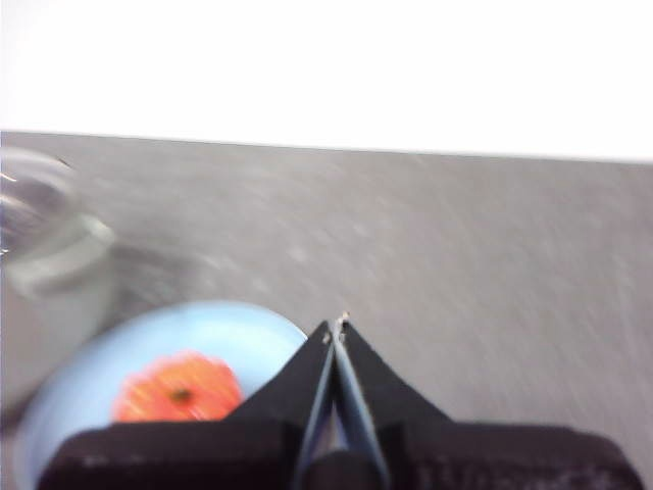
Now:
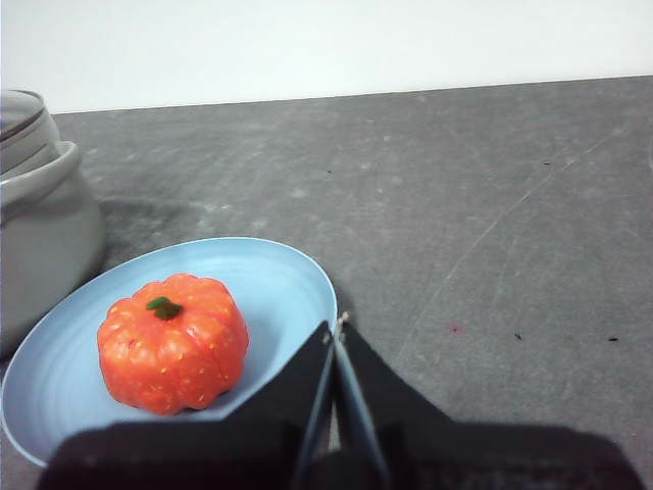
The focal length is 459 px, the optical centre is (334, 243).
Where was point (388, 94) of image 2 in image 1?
[388, 150]
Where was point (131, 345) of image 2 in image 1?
hidden
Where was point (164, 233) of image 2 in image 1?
[169, 283]
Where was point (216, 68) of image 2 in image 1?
[227, 111]
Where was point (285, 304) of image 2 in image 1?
hidden
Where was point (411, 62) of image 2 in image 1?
[412, 124]
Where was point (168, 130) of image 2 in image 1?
[177, 167]
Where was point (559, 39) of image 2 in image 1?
[550, 118]
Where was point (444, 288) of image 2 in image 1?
[425, 373]
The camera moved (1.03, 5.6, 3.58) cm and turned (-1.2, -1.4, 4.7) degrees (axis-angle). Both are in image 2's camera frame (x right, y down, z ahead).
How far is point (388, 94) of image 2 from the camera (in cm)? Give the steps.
In image 1: (388, 150)
Lens distortion: small
With the camera's turn undone = (388, 150) rotated by (1.2, 1.4, -4.7) degrees = (391, 135)
Disparity in y = 135 - 94 = 41 px
Pixels from centre = 135 - 243 = -108 px
Depth = (focal length * move down - pixels from centre * move ahead) / disparity = (459 * 5.6 - (-108) * 3.58) / 41 = (2570.4 - (-386.64)) / 41 = 2957.04 / 41 = 72.1 cm
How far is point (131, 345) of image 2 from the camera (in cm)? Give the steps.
In image 1: hidden, so can't triangulate
Estimated depth ~ 23.4 cm
